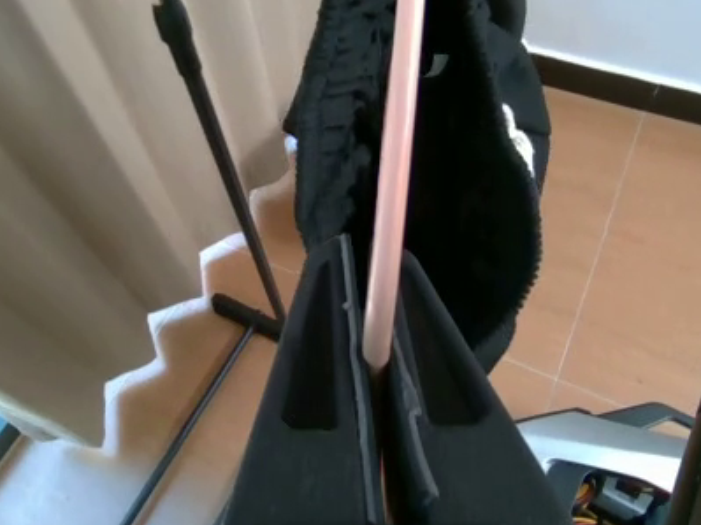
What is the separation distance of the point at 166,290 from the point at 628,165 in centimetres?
120.4

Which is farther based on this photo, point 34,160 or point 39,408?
point 39,408

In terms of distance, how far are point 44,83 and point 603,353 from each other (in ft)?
3.799

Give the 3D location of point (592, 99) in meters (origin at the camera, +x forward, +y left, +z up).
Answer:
(1.675, -0.679, 0.459)

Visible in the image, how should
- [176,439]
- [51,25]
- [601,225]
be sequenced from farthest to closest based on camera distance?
[601,225], [176,439], [51,25]

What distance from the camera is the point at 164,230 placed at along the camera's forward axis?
1022mm

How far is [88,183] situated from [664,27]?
137.5 cm

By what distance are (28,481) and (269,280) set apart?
67.9 cm

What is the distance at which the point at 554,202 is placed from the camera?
1.487m

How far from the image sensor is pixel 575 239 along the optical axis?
56.19 inches

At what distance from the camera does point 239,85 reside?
1.032m

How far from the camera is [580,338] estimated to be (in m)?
1.284

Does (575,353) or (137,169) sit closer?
(137,169)

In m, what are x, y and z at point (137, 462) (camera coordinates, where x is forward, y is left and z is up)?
(1.140, 0.438, -0.412)

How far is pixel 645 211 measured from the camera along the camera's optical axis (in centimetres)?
145.6

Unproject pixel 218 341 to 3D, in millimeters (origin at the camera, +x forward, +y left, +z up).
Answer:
(1286, 302, -181)

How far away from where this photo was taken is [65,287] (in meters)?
0.886

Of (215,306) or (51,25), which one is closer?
(51,25)

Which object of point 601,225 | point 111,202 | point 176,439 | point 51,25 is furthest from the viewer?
point 601,225

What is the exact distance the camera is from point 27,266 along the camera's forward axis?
0.795 metres

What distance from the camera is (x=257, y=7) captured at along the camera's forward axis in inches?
37.52

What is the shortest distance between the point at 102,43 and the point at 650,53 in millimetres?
1350

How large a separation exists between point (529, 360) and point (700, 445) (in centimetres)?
89.2
